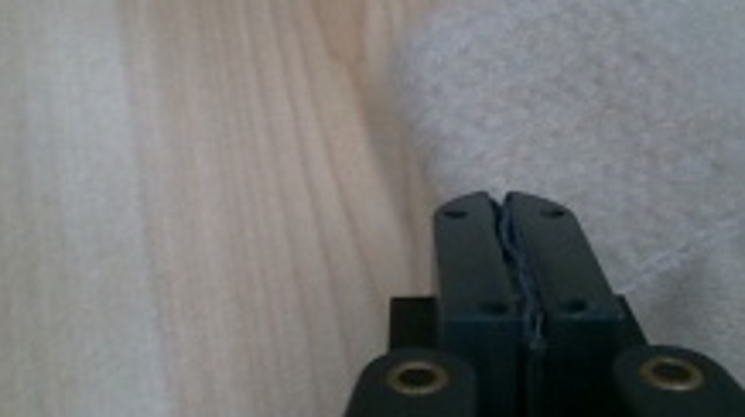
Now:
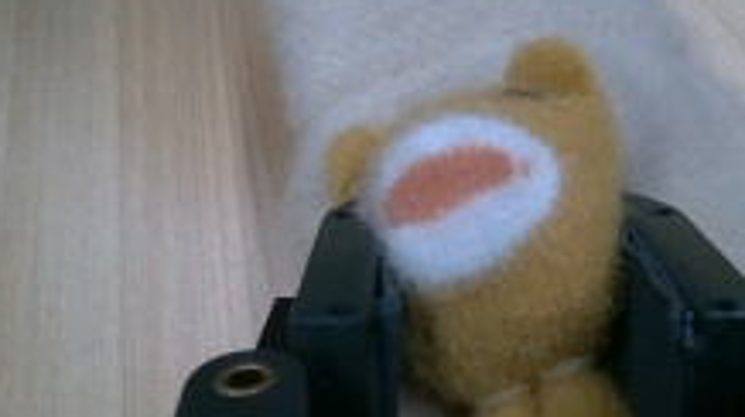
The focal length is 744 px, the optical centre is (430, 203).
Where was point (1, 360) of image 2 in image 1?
out of view
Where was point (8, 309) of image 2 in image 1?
out of view
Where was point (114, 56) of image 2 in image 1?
out of view
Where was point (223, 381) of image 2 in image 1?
on the gripper
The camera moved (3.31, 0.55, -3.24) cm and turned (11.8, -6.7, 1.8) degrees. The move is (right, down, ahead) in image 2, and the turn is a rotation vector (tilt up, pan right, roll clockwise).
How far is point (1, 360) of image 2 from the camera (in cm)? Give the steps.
Same point in image 1: out of view, so can't triangulate
Estimated depth ≈ 14.9 cm
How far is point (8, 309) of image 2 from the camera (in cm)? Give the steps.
Same point in image 1: out of view, so can't triangulate
Estimated depth ≈ 15.4 cm
